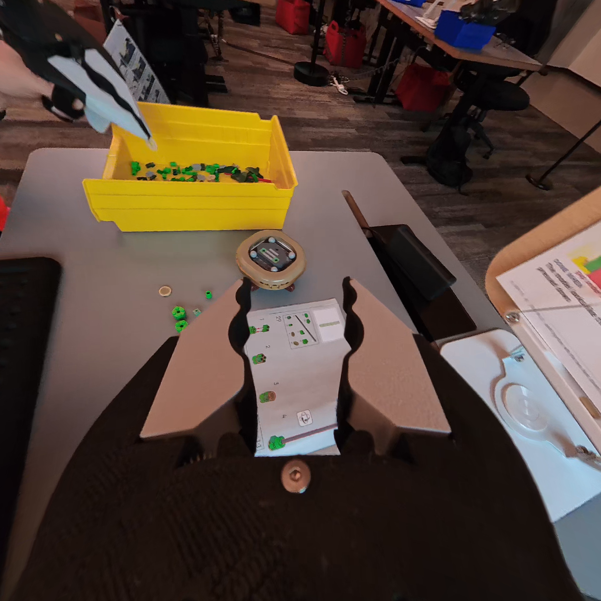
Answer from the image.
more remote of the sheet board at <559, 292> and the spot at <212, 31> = the spot at <212, 31>
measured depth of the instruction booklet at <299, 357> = 34.9 cm
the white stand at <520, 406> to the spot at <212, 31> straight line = 372.3 cm
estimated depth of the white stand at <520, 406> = 35.6 cm
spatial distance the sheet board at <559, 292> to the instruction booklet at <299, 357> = 28.9 cm
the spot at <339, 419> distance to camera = 29.8 cm
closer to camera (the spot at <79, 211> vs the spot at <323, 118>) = the spot at <79, 211>
